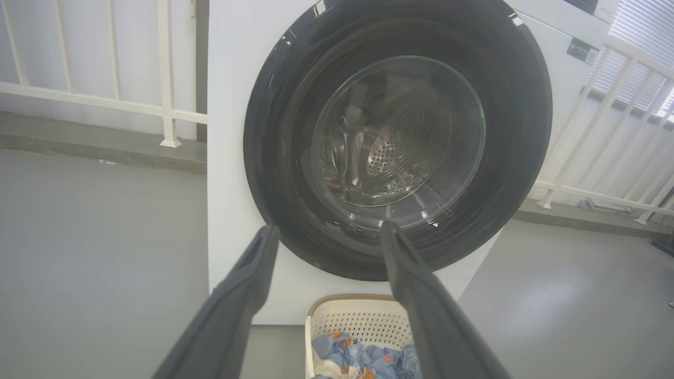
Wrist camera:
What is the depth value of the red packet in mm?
I'd need a view that shows the red packet, and this one doesn't.
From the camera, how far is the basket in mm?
It's 585 millimeters away.
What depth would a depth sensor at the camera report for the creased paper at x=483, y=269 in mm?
I don't see the creased paper anywhere in the frame.
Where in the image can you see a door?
x=274, y=157
